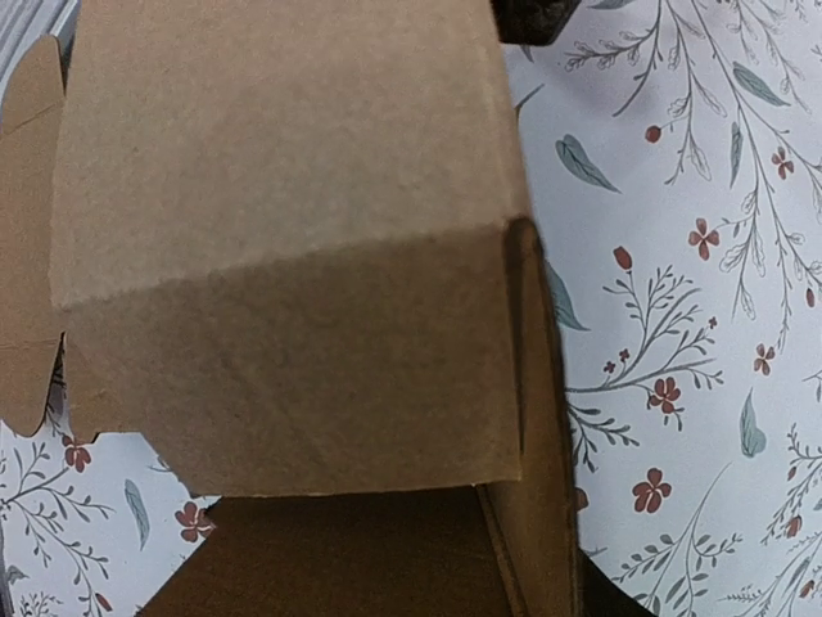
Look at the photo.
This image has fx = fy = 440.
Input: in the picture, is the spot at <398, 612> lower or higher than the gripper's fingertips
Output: Lower.
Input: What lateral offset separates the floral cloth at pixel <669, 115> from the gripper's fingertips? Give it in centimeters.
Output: Right 9.6 centimeters.
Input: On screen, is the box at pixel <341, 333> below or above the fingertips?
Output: Above.
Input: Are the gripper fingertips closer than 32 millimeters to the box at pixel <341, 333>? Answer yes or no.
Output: No.
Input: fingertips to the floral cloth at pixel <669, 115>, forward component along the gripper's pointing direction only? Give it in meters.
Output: 0.089 meters.
